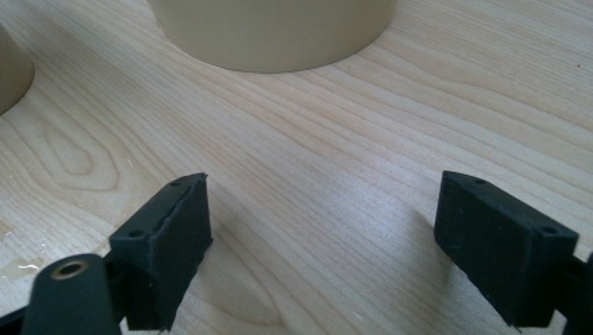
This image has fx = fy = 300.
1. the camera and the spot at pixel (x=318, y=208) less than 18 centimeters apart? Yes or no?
yes
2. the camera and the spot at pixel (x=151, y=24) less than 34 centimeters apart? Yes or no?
yes
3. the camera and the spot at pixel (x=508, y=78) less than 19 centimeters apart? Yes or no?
yes
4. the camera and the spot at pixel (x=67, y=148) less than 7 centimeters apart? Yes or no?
no
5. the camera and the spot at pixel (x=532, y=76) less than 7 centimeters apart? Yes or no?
no
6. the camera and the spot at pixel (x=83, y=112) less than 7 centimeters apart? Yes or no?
no
